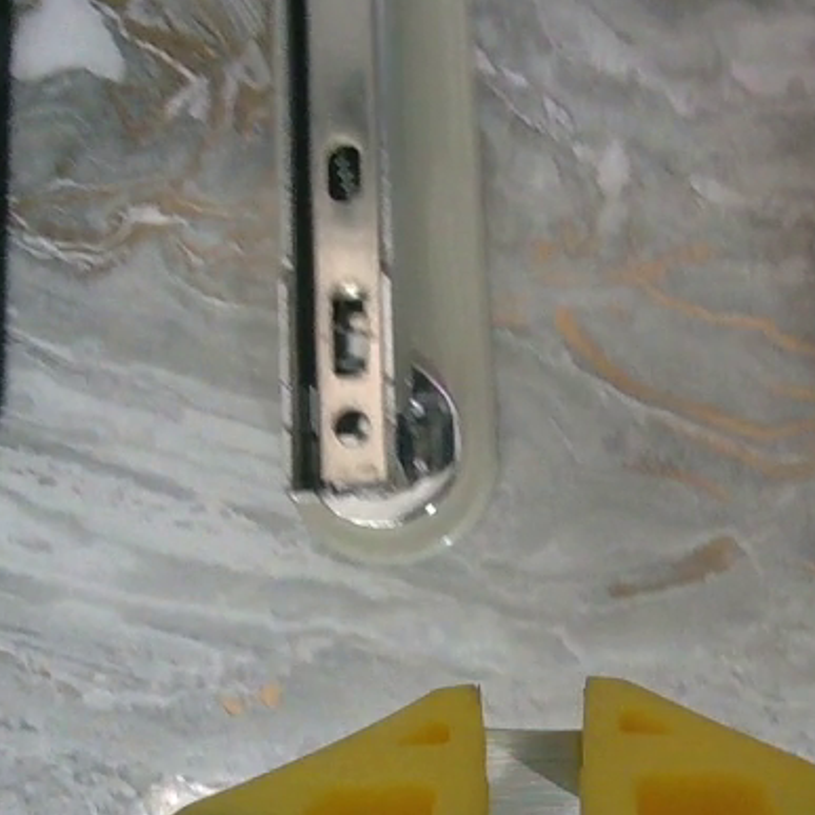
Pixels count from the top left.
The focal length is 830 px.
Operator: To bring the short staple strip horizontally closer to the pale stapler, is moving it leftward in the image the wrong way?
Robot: no
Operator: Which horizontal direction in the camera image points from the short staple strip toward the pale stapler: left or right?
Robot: left
